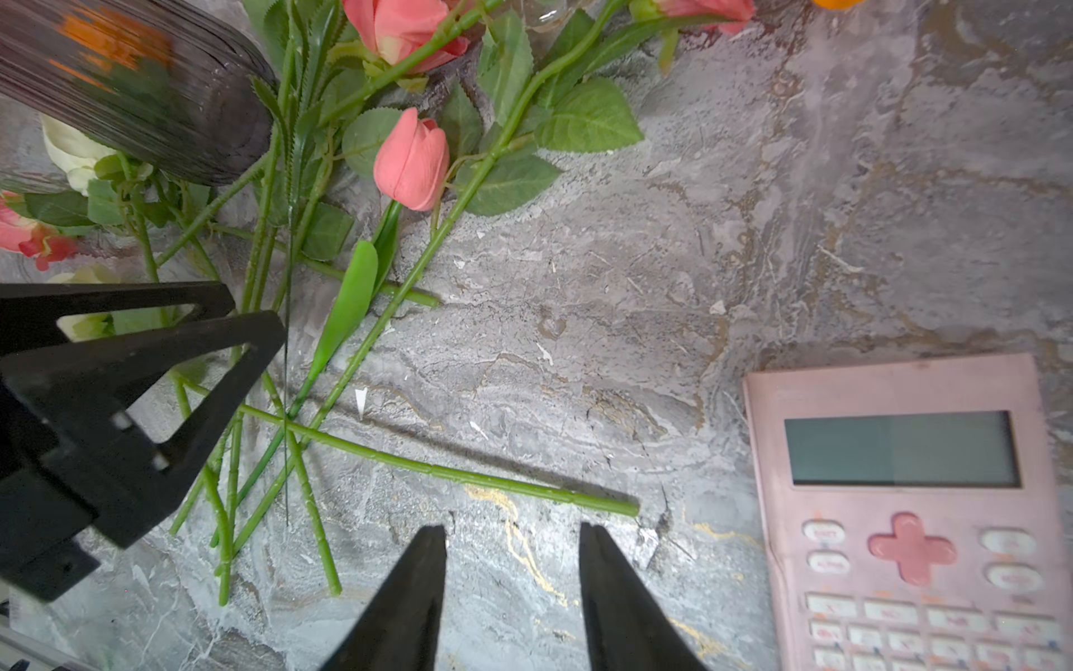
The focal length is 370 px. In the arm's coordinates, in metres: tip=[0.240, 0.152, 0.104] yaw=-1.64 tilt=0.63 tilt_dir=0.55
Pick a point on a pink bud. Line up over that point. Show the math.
Pink bud: pixel (411, 159)
Where the gripper would land: (595, 449)
Offset right in the picture ≈ -0.086 m
Offset up in the picture ≈ 0.135 m
Picture right, in the arm's axes = (cos(yaw), sin(yaw)) = (cos(-1.64), sin(-1.64)) = (-0.069, -0.998)
Picture up, in the arm's axes = (-sin(yaw), cos(yaw)) = (0.998, -0.069)
Move = offset right × picture right + offset up × picture up = -0.086 × (-0.069, -0.998) + 0.135 × (0.998, -0.069) = (0.141, 0.077) m
Goal = tip + move = (0.240, 0.152) + (0.141, 0.077) = (0.381, 0.229) m
Distance to move = √(0.141² + 0.077²) = 0.161 m
Already lined up (within 0.02 m)? 0.161 ≥ 0.02, so no
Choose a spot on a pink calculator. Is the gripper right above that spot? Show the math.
Pink calculator: pixel (903, 455)
Where the gripper would land: (595, 449)
Offset right in the picture ≈ 0.110 m
Offset up in the picture ≈ 0.013 m
Picture right, in the arm's axes = (cos(yaw), sin(yaw)) = (cos(-1.64), sin(-1.64)) = (-0.069, -0.998)
Picture up, in the arm's axes = (-sin(yaw), cos(yaw)) = (0.998, -0.069)
Move = offset right × picture right + offset up × picture up = 0.110 × (-0.069, -0.998) + 0.013 × (0.998, -0.069) = (0.005, -0.111) m
Goal = tip + move = (0.240, 0.152) + (0.005, -0.111) = (0.245, 0.041) m
Distance to move = √(0.005² + (-0.111)²) = 0.111 m
Lined up (within 0.02 m)? 0.111 ≥ 0.02, so no
